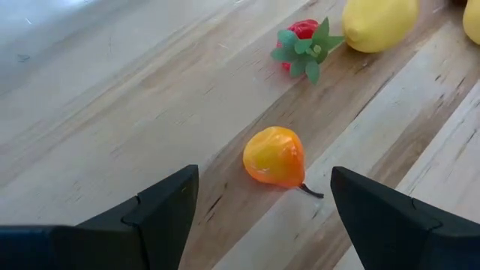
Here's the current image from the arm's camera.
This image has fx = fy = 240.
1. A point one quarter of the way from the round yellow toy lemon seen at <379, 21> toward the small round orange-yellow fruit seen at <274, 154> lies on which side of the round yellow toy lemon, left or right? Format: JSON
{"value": "left"}
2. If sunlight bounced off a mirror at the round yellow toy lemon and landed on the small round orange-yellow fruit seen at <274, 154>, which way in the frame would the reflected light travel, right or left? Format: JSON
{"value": "left"}
